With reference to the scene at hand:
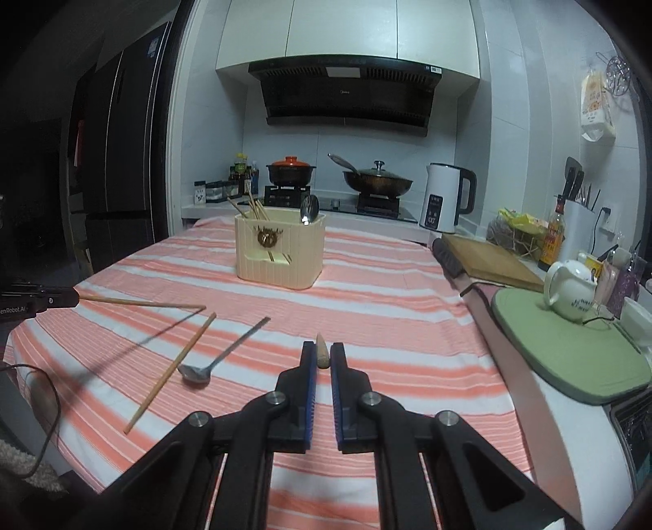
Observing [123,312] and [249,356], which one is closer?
[249,356]

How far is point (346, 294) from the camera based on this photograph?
1.519 feet

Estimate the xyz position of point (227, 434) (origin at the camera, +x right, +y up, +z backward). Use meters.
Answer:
(-0.027, -0.044, -0.058)

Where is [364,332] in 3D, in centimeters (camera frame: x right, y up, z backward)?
(6.3, -7.5, -36.3)

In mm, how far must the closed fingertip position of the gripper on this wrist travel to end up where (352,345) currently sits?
217

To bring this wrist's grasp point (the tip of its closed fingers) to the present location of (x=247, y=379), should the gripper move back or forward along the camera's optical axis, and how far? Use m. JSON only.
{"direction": "forward", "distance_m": 0.134}

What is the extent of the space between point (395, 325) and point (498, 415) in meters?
0.21

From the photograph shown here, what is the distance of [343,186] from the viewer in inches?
54.29

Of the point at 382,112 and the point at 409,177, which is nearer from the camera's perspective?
the point at 382,112

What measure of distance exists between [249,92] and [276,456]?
69.00 inches

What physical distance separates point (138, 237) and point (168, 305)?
3.145 ft

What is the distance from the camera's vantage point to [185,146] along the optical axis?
34.66 inches

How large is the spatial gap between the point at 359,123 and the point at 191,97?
90.4 centimetres

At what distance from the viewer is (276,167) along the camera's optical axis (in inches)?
42.25

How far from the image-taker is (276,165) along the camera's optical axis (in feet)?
3.50

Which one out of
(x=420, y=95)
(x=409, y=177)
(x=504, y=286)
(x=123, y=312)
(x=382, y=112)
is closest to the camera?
(x=123, y=312)

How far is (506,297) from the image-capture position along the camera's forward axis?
32.9 centimetres

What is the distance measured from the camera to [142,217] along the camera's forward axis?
96.8 cm

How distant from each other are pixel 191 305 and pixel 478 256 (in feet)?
2.04

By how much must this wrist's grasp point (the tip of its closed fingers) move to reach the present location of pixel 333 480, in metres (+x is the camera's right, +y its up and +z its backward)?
(0.008, -0.128, -0.031)

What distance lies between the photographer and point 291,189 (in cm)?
113.9

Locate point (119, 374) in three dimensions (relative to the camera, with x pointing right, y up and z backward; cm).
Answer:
(-25.6, -11.6, -22.3)

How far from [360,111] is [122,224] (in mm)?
1408

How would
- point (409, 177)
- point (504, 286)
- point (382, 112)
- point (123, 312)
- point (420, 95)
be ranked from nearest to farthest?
point (123, 312) → point (504, 286) → point (420, 95) → point (382, 112) → point (409, 177)

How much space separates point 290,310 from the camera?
1.330ft

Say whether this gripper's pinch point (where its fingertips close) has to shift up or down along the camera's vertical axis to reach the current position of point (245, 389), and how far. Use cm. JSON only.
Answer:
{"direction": "down", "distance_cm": 8.2}

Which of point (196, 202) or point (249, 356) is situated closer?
point (249, 356)
